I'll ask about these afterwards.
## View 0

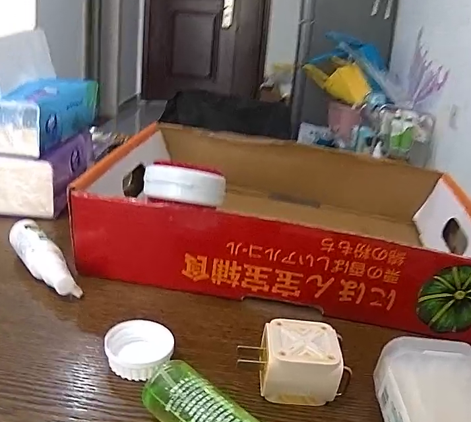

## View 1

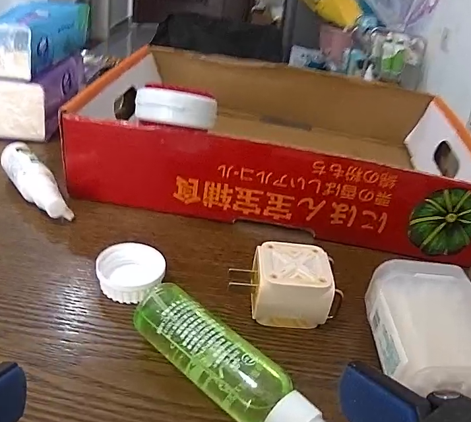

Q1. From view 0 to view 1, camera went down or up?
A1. down

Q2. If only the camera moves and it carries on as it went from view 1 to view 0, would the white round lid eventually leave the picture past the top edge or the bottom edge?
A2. the bottom edge

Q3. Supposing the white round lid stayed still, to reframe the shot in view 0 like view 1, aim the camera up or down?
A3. down

